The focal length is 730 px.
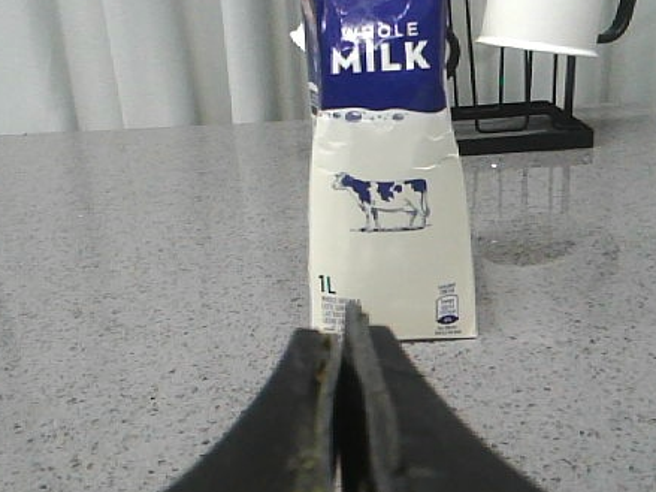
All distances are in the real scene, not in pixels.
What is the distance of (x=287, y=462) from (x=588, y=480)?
0.20 meters

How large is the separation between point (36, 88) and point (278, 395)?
76.4 cm

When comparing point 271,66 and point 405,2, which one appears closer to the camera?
point 405,2

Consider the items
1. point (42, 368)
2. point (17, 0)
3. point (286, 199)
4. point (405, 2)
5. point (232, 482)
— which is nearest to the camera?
point (232, 482)

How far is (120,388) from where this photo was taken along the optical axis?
318 millimetres

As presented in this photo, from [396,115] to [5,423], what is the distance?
196mm

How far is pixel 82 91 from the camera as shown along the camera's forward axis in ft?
2.56

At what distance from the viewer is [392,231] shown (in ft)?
0.99

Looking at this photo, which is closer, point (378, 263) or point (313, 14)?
point (313, 14)

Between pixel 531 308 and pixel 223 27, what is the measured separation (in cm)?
52.2

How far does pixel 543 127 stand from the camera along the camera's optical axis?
0.67m

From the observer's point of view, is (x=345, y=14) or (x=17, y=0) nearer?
(x=345, y=14)

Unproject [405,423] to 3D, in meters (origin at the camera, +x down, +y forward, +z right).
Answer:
(0.020, 0.083, 0.009)

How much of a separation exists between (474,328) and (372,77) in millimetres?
127

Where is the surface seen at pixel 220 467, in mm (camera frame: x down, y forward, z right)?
(22, 75, -11)

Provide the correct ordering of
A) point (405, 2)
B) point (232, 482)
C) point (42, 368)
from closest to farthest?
point (232, 482) → point (405, 2) → point (42, 368)

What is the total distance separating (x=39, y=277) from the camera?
434 mm

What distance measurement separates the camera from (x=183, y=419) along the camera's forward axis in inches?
11.59

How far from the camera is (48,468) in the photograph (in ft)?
0.90

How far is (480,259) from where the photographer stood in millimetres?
418

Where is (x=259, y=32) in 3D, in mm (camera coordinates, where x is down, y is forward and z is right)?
(-221, 754, -71)

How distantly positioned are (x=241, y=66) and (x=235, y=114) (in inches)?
2.07

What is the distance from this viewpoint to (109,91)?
0.78 metres
